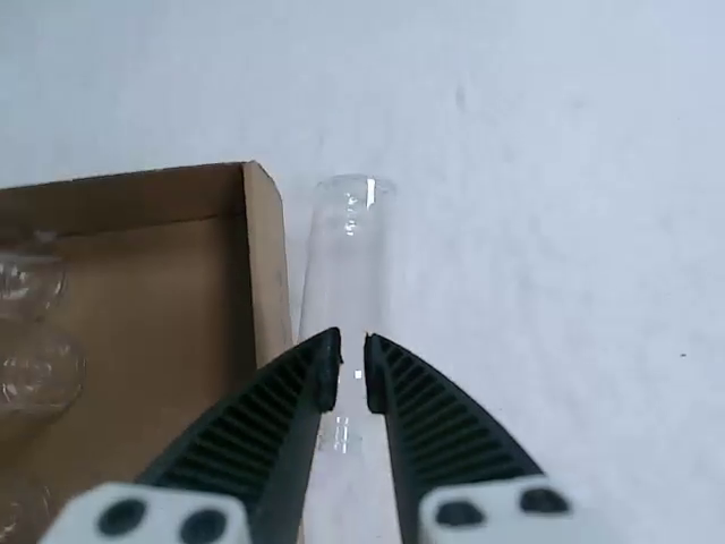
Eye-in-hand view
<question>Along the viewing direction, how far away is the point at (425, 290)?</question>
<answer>About 24.4 centimeters.</answer>
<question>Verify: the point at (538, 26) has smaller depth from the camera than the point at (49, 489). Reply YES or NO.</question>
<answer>NO.</answer>
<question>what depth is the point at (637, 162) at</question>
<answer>About 25.9 centimeters.</answer>
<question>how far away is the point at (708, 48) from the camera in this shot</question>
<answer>About 27.5 centimeters.</answer>
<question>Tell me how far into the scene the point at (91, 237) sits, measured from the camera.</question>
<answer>About 25.3 centimeters.</answer>
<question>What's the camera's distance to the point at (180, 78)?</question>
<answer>About 28.0 centimeters.</answer>
